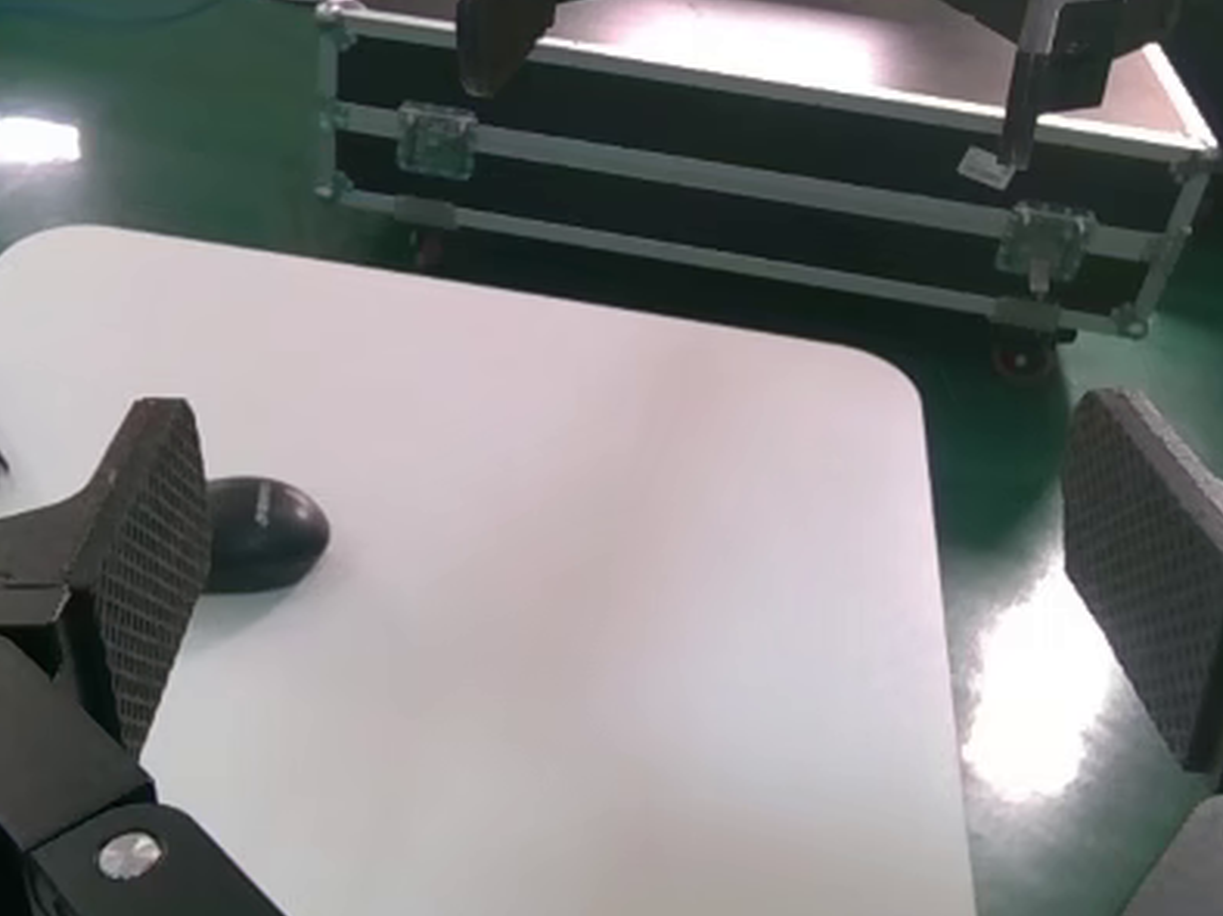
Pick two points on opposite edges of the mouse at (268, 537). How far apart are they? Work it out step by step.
True size ≈ 5.0 cm
Edges: (268, 479), (268, 588)
Apparent size = 588 - 479 = 109 px
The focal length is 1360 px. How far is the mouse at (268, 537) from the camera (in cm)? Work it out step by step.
Distance from the camera = focal length · true size / apparent size = 1360 · 5.0 / 109 = 62.4 cm
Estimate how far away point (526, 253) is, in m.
2.206
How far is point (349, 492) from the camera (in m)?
0.678
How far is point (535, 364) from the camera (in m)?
0.781
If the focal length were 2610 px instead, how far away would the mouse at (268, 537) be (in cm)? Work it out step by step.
Distance from the camera = focal length · true size / apparent size = 2610 · 5.0 / 109 = 119.7 cm
